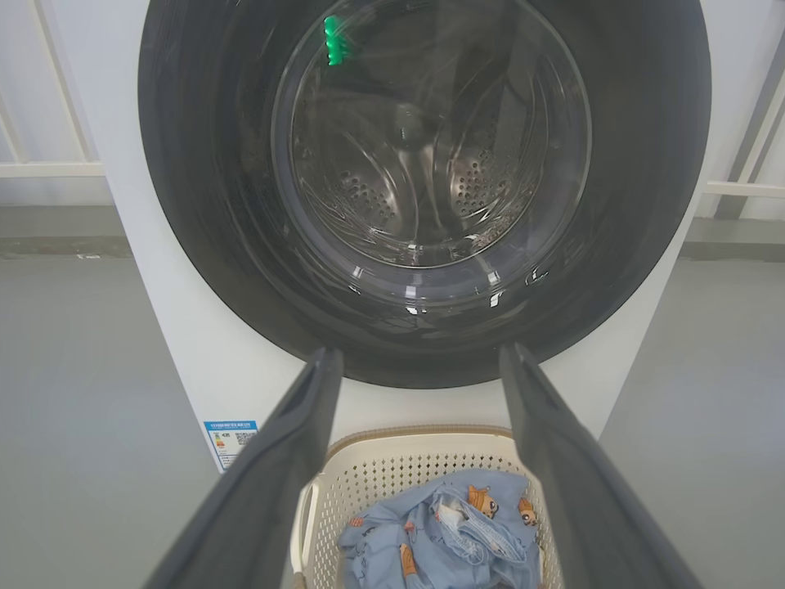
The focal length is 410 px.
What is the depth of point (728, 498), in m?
0.60
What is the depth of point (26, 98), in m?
1.02
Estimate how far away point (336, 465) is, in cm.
49.3
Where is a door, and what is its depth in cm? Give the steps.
Location: (204, 204)
Edges: (157, 194), (692, 194)
Size in pixels = 692 − 157 = 535 px
True size ≈ 47.7 cm
Depth = focal length × true size ÷ size in pixels = 410 × 47.7 ÷ 535 = 36.6 cm
